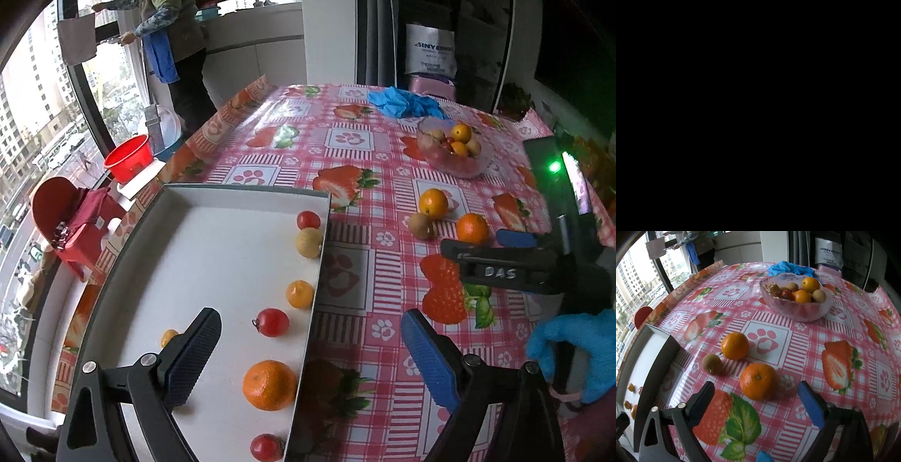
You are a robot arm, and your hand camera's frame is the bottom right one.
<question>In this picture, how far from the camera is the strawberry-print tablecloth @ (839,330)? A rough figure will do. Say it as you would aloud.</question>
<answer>Fifteen centimetres</answer>
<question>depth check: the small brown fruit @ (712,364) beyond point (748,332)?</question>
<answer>Nope</answer>
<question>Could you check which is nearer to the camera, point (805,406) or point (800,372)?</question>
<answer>Point (805,406)</answer>
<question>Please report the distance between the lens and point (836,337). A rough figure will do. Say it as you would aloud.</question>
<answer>Fourteen centimetres</answer>
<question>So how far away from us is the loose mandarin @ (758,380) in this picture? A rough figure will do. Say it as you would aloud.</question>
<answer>Nine centimetres</answer>
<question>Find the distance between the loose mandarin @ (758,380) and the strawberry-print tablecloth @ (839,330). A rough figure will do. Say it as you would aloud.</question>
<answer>Sixteen centimetres</answer>
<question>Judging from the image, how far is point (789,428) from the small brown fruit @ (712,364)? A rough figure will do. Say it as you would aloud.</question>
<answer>Eleven centimetres</answer>
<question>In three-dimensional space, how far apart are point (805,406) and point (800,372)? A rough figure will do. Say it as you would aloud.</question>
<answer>Four centimetres</answer>
